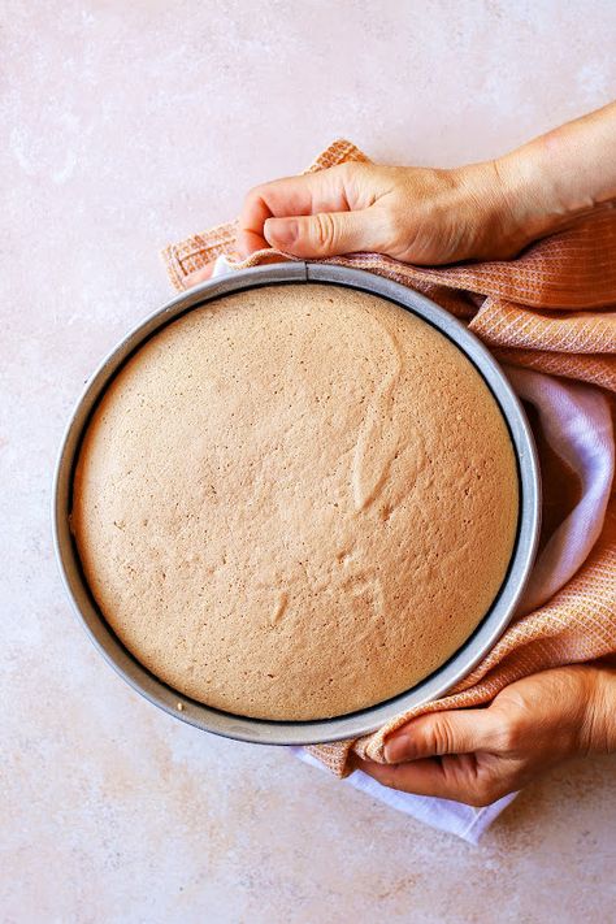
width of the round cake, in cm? 23.2 cm
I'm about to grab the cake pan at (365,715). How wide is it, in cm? 25.8 cm
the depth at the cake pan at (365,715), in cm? 72.3 cm
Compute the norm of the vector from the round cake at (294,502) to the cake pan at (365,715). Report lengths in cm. 13.1 cm
